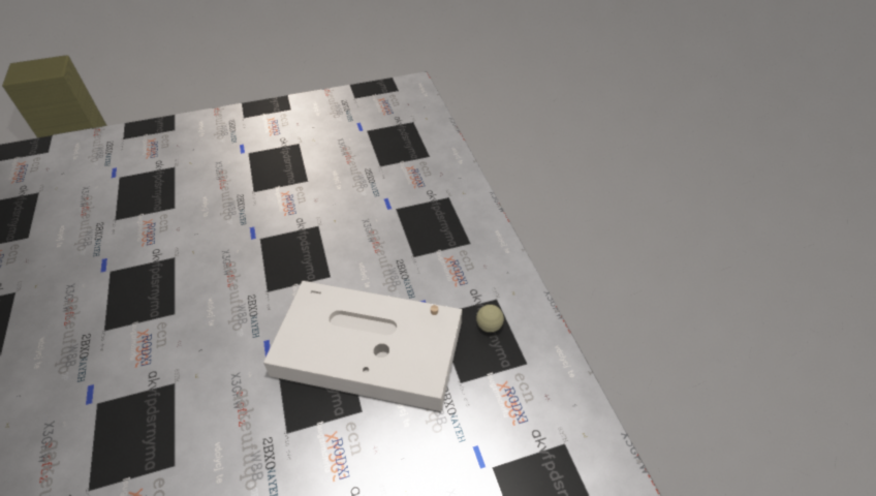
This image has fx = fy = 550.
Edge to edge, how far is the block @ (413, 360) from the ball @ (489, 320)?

0.018 m

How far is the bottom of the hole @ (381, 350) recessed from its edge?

0.019 m

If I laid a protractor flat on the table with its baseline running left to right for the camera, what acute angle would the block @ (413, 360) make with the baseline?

12°

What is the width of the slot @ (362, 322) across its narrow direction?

0.022 m

